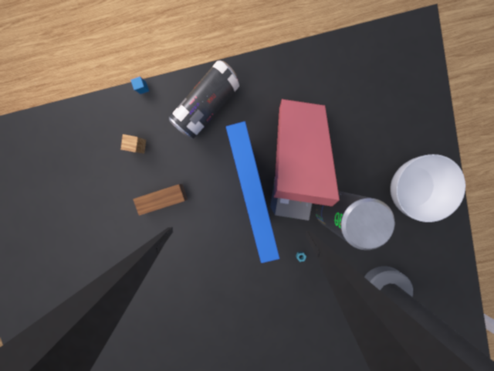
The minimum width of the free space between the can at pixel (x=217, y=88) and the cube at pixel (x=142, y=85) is 7.8 cm.
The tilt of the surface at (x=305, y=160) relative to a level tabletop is 36°.
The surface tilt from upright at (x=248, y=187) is 90°.
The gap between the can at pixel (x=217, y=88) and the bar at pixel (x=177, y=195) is 8.8 cm.
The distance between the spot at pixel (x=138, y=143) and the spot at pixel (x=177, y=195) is 12.1 cm.
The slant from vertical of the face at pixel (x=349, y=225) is 87°.
